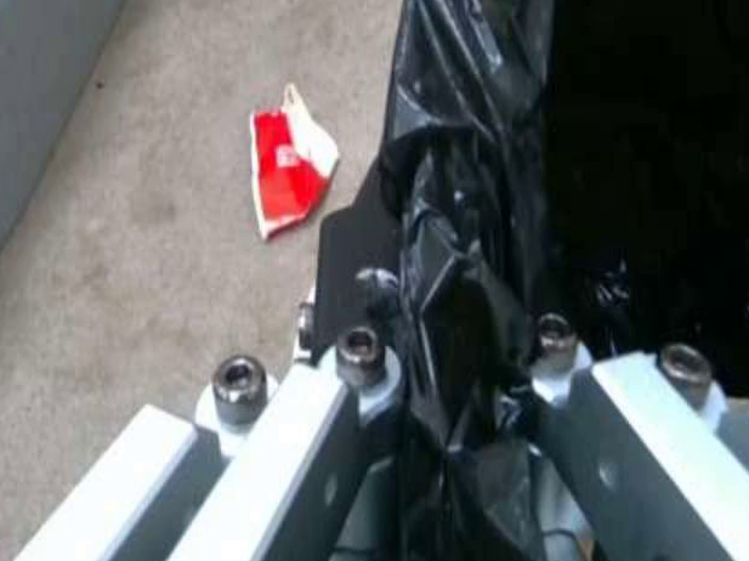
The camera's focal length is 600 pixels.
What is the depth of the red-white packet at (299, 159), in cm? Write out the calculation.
True size ~ 9.8 cm
Edges: (251, 162), (337, 158)
Apparent size = sqrt((337 - 251)**2 + (162 - 158)**2) = 86 px
Depth = focal length * true size / apparent size = 600 * 9.8 / 86 = 68.4 cm
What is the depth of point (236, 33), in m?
0.879
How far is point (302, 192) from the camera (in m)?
0.645
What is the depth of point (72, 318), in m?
0.605
